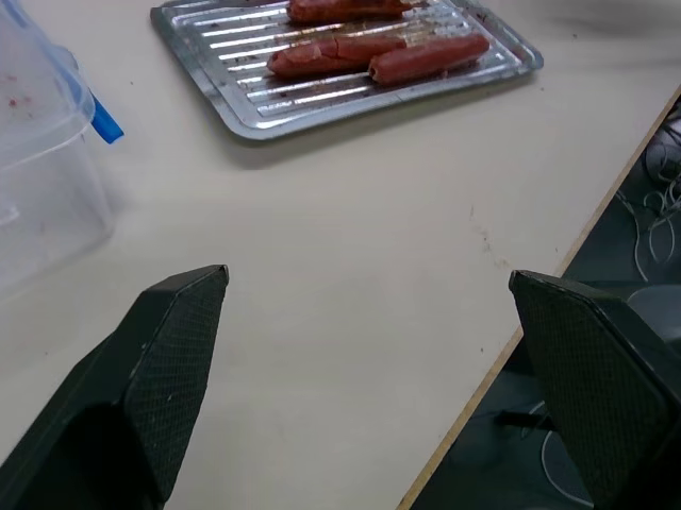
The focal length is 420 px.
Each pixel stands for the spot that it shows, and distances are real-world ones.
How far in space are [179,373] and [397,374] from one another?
0.396 feet

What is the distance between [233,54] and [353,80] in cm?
7.7

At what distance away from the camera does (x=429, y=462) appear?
0.162 meters

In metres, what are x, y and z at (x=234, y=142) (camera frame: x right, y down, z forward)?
(-0.056, -0.063, 0.228)

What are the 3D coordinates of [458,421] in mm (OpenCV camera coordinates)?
(49, 67, 172)

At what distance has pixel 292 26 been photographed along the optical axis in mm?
289

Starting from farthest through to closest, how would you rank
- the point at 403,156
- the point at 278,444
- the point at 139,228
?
the point at 403,156, the point at 139,228, the point at 278,444

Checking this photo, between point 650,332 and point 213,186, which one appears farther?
point 213,186

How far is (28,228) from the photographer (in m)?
0.174

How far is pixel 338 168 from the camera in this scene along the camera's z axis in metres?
0.232

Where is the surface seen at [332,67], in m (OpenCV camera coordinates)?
(-0.004, -0.123, 0.269)

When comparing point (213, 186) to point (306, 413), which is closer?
point (306, 413)

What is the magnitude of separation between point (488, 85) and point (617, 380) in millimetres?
282

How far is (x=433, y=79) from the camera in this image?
28.7cm

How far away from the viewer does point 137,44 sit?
10.18 inches

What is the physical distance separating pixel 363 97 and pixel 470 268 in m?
0.127

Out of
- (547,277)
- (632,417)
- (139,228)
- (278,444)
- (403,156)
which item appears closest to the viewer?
(632,417)

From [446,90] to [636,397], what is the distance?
0.847 ft

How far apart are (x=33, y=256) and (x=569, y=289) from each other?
7.83 inches

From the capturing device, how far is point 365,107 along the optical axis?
0.251 m

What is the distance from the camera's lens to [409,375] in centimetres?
17.8

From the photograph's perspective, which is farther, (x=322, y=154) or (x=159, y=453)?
(x=322, y=154)

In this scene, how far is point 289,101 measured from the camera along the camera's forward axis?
0.820 ft
